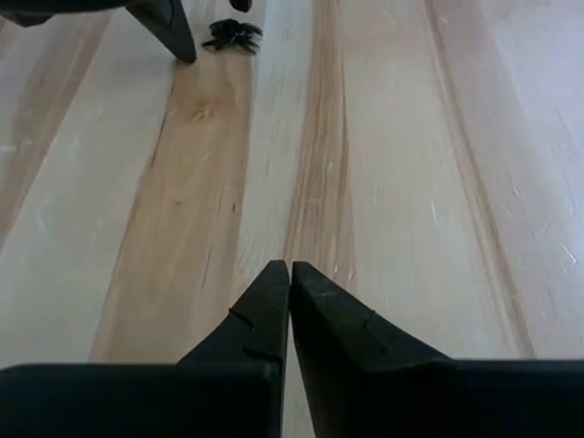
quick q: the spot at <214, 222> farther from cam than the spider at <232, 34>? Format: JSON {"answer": false}
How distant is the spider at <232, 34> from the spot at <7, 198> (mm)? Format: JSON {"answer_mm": 141}
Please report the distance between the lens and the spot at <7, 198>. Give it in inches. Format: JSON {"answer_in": 5.8}
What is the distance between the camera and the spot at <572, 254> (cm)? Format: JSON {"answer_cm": 15.9}
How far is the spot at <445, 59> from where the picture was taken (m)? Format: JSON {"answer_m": 0.220}
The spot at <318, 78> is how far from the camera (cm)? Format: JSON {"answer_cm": 20.2}
